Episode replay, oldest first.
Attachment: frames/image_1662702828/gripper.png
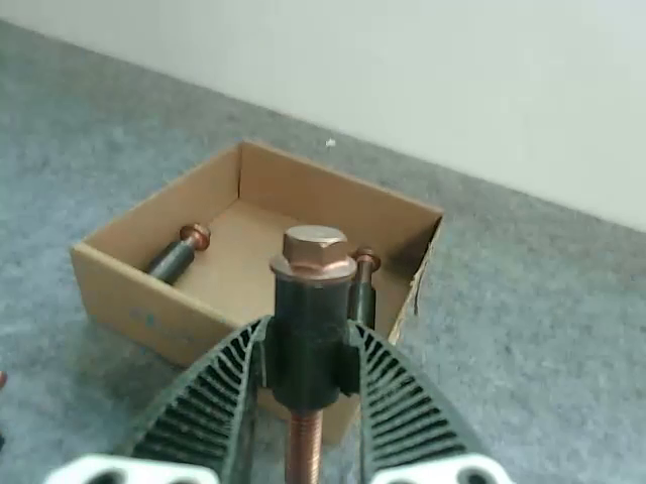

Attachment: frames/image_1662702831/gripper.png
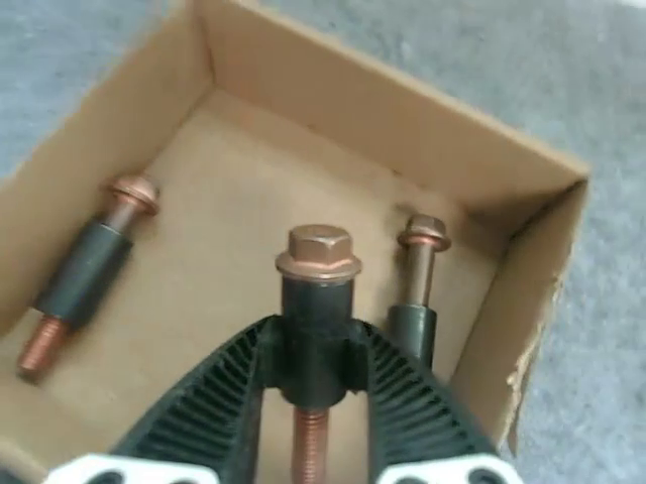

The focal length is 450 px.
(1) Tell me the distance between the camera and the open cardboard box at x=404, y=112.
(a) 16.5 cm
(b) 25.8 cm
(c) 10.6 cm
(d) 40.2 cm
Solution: a
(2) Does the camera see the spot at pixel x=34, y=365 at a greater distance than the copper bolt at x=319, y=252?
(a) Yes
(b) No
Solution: a
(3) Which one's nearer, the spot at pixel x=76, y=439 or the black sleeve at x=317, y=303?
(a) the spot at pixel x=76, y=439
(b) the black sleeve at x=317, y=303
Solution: b
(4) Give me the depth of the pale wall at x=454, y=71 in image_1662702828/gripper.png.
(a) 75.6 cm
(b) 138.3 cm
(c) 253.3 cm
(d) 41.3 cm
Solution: d
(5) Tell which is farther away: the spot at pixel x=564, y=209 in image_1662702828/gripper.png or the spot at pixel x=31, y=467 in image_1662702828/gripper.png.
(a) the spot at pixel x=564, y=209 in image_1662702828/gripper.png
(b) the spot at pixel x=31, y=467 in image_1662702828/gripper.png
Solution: a
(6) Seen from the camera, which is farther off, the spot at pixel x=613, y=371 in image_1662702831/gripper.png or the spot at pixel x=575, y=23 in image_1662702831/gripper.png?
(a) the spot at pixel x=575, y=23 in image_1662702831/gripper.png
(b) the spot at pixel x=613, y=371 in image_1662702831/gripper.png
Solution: a
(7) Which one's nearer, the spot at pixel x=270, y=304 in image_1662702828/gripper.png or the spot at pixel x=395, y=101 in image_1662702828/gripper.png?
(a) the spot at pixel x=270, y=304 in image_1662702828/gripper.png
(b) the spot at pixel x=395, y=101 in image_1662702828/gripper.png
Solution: a
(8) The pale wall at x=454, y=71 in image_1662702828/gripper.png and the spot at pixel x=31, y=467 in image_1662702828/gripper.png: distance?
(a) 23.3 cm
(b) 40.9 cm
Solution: b
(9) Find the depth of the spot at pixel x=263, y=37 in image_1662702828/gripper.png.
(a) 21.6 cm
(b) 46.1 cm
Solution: b
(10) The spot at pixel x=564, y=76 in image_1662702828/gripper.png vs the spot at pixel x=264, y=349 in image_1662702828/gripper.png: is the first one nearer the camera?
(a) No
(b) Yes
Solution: a
